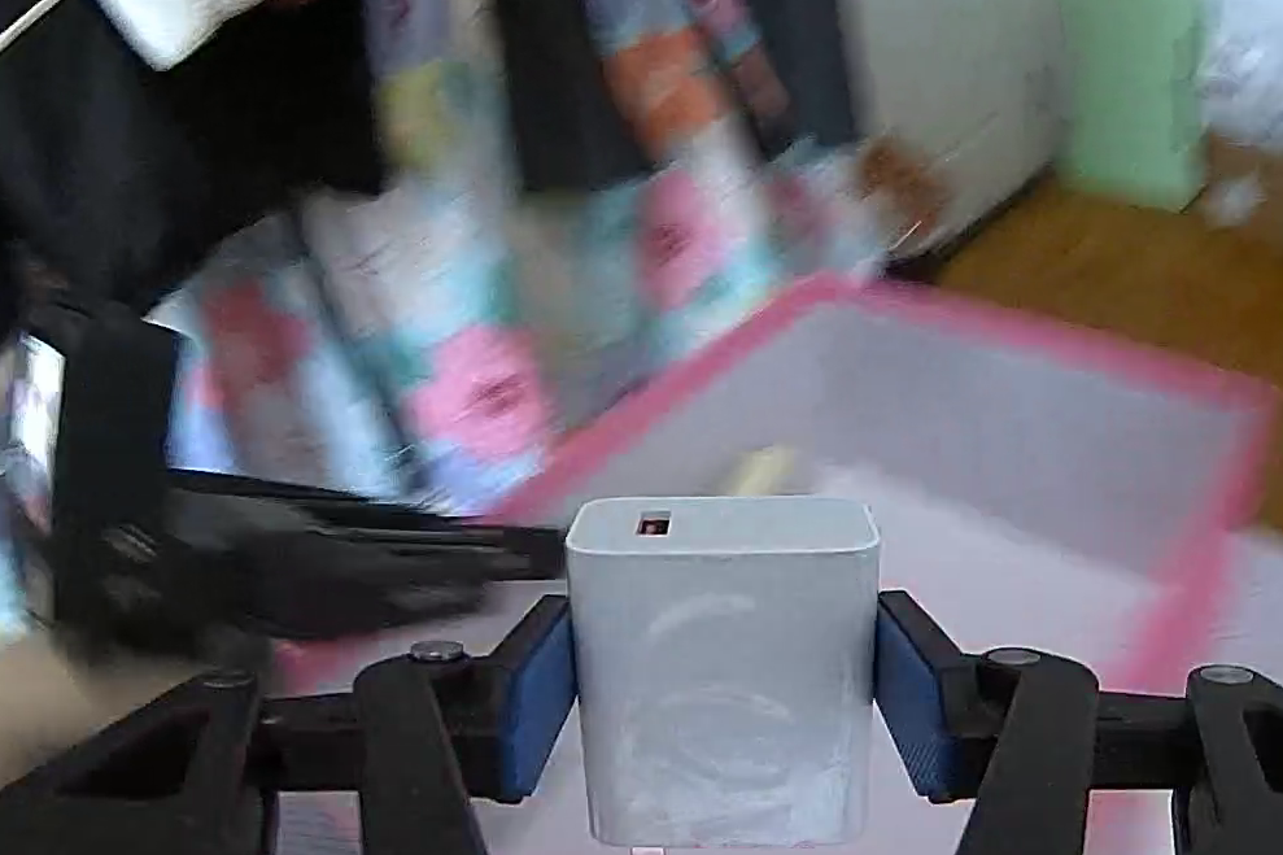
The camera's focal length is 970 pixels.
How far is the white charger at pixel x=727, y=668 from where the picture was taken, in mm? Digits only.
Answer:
122
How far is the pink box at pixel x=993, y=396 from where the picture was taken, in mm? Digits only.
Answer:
374
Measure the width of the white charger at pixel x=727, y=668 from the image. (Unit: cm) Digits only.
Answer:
3.9
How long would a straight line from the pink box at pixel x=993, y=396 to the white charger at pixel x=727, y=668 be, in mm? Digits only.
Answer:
277
